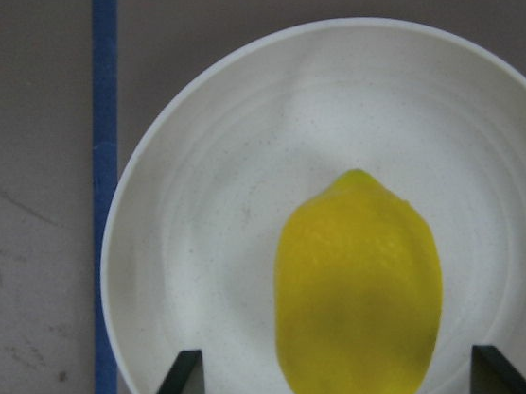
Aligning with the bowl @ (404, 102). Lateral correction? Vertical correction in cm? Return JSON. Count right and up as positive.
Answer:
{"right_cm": 3.1, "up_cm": 9.5}
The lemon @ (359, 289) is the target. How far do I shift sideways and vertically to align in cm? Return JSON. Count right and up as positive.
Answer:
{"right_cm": 0.6, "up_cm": 3.3}
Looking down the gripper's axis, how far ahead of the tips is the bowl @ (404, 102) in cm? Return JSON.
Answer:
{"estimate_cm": 3.4}
